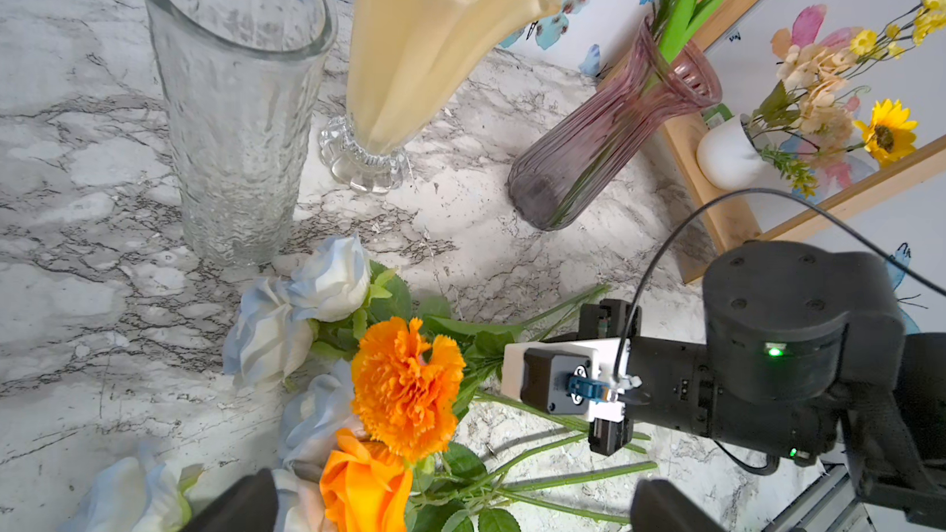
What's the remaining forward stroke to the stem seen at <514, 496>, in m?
Approximately 0.155m.
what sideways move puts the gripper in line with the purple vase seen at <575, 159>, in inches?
Right by 4.9in.
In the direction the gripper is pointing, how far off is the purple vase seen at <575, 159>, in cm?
Approximately 33.9cm.
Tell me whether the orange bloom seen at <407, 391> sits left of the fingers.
Yes.
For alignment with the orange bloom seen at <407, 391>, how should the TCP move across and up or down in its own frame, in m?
Left by 0.022m, down by 0.041m.
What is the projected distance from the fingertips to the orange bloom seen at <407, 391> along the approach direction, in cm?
Approximately 8.0cm.
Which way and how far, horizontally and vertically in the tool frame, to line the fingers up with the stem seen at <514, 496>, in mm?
Right by 53mm, down by 219mm.
